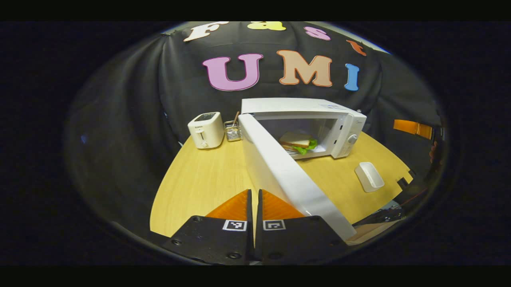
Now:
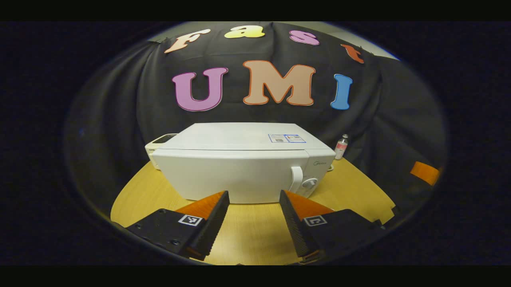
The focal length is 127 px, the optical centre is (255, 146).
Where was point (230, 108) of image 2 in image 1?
[265, 88]
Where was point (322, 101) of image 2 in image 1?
[337, 84]
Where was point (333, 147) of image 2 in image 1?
hidden
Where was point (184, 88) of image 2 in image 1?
[218, 70]
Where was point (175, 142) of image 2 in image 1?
[253, 109]
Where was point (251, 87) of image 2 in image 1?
[285, 71]
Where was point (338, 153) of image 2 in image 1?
hidden
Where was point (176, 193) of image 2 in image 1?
[232, 167]
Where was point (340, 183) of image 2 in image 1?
[360, 148]
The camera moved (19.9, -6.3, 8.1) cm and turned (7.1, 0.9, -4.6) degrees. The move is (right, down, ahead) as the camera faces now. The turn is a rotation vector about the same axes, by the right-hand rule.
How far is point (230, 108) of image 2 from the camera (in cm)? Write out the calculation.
Match in image 1: (265, 88)
Lens distortion: too large to triangulate
Depth by eye ≈ 58.8 cm
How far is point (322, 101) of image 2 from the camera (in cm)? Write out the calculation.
Match in image 1: (337, 84)
Lens distortion: too large to triangulate
Depth by eye ≈ 58.3 cm
